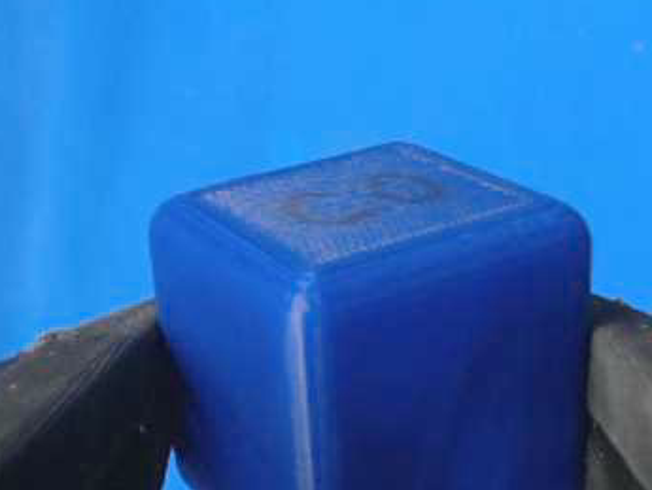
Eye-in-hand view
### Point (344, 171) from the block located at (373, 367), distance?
3.4 centimeters

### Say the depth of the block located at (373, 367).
About 11.5 centimeters from the camera.

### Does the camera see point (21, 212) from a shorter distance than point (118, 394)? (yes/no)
No

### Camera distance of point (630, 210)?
Estimated at 42.9 centimeters.

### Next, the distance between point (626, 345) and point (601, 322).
Best guess: 1.2 centimeters.

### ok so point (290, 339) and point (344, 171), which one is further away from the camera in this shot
It's point (344, 171).

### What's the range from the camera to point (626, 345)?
Depth: 12.7 centimeters.

